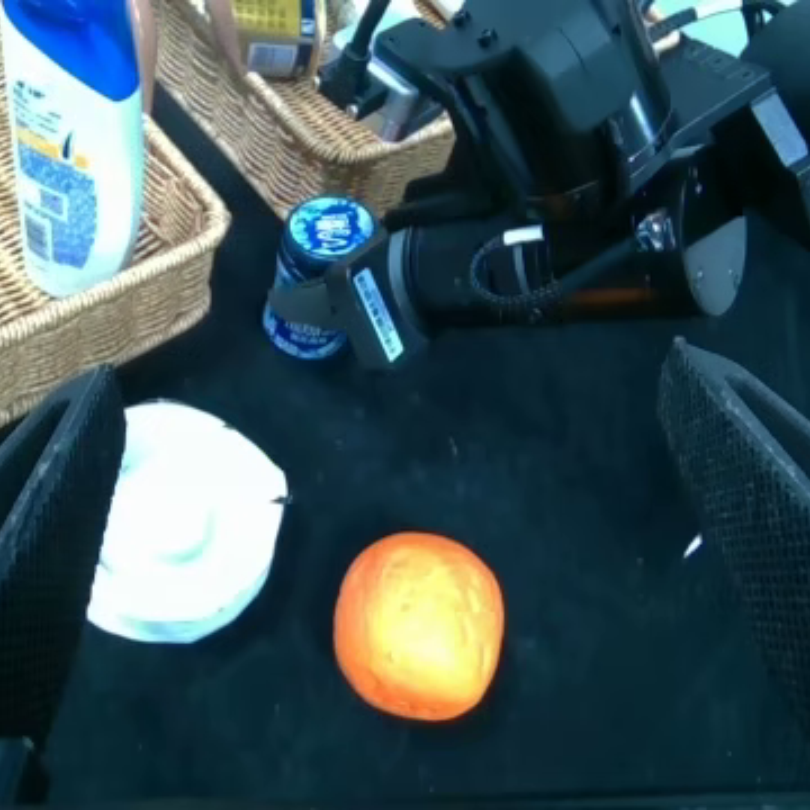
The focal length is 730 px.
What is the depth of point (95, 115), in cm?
28.9
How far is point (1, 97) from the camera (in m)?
0.439
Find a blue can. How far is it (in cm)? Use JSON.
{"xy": [329, 223], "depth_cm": 35.8}
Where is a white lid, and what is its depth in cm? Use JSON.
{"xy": [190, 543], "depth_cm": 31.8}
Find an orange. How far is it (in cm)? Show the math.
Pixel: (419, 604)
Opposite edges: (418, 534), (418, 718)
Size in the image = 718 - 534 = 184 px
Real size ≈ 7.2 cm
Distance from the camera = focal length × real size / size in the image = 730 × 7.2 / 184 = 28.6 cm
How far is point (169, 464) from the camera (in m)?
0.335
